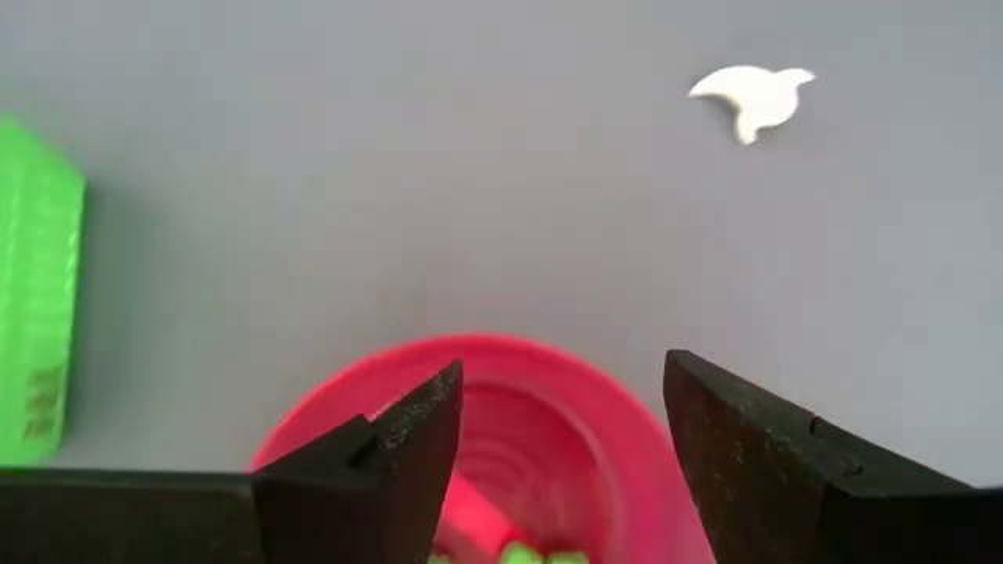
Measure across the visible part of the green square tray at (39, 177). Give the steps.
True size ≈ 9.0 cm
Edge pixels: (42, 143), (42, 458)
Apparent size = 458 - 143 = 315 px
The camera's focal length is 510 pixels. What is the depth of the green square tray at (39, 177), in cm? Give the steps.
Depth = focal length · true size / apparent size = 510 · 9.0 / 315 = 14.6 cm
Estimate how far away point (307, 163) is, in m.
0.17
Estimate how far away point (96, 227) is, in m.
0.17
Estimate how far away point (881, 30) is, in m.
0.19
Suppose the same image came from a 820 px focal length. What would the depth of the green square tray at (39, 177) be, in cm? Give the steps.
Depth = focal length · true size / apparent size = 820 · 9.0 / 315 = 23.4 cm
